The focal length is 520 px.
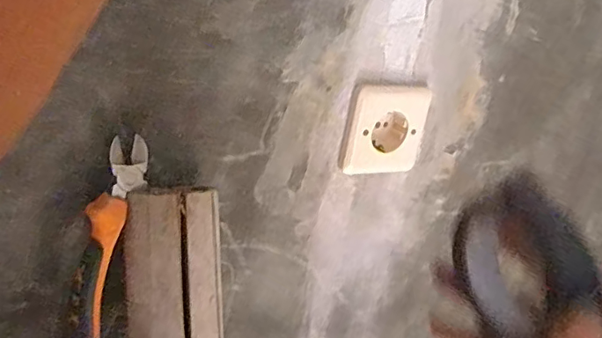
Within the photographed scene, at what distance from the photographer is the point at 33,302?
1.209 ft

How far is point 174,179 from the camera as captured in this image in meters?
0.386

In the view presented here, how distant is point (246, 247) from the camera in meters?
0.447

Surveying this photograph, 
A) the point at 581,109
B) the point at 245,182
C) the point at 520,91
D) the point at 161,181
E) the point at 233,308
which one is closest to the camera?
the point at 161,181

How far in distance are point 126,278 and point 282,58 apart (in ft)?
0.632

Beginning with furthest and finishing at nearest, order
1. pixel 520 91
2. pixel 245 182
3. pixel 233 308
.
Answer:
pixel 520 91 → pixel 233 308 → pixel 245 182

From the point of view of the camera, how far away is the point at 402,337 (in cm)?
61.7

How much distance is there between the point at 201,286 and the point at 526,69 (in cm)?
37.6

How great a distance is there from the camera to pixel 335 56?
41.2 cm

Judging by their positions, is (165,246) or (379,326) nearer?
(165,246)

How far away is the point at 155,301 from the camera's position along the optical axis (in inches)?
13.50

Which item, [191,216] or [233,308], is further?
[233,308]

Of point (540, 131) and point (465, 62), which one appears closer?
point (465, 62)

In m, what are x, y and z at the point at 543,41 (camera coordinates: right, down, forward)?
(0.231, -0.124, 0.524)

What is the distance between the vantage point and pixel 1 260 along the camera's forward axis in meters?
0.345

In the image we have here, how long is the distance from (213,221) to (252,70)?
0.369 ft

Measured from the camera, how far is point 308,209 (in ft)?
1.525

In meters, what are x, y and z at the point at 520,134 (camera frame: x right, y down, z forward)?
(0.220, -0.037, 0.560)

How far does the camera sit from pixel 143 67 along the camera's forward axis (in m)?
0.336

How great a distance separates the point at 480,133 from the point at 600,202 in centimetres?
25.5

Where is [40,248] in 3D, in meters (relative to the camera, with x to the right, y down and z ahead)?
(-0.184, 0.056, 0.356)

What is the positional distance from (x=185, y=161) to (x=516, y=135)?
349mm

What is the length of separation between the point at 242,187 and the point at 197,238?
84 mm
